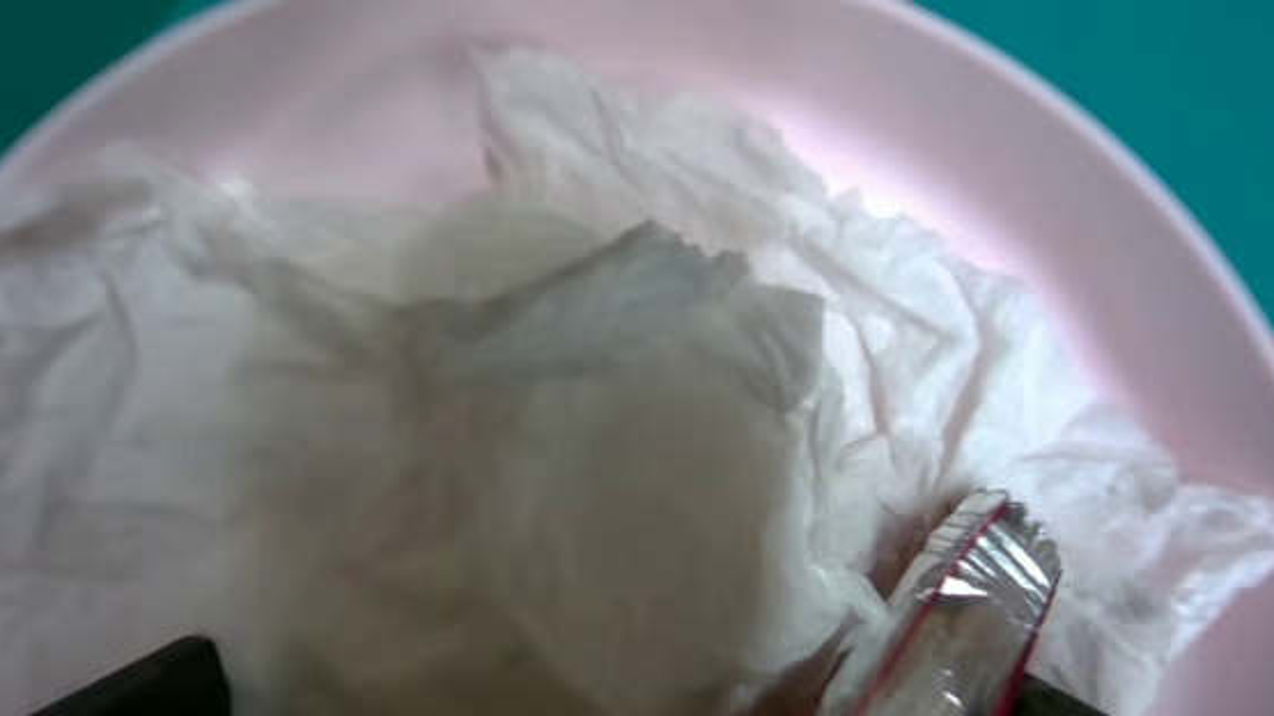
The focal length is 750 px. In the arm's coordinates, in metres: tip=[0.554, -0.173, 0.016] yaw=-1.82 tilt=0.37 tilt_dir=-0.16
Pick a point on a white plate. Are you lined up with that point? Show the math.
White plate: pixel (299, 95)
Where the gripper would land: (578, 679)
Offset right in the image ≈ -0.034 m
Offset up in the image ≈ 0.072 m
Image right, in the arm's axes = (cos(yaw), sin(yaw)) = (cos(-1.82), sin(-1.82)) = (-0.247, -0.969)
Image up, in the arm's axes = (-sin(yaw), cos(yaw)) = (0.969, -0.247)
Move = offset right * image right + offset up * image up = -0.034 * (-0.247, -0.969) + 0.072 * (0.969, -0.247) = (0.078, 0.015) m
New position = tip + move = (0.554, -0.173) + (0.078, 0.015) = (0.632, -0.158) m
Length of the move = sqrt(0.078^2 + 0.015^2) = 0.079 m
Lined up (within 0.02 m)? 0.079 >= 0.02, so no
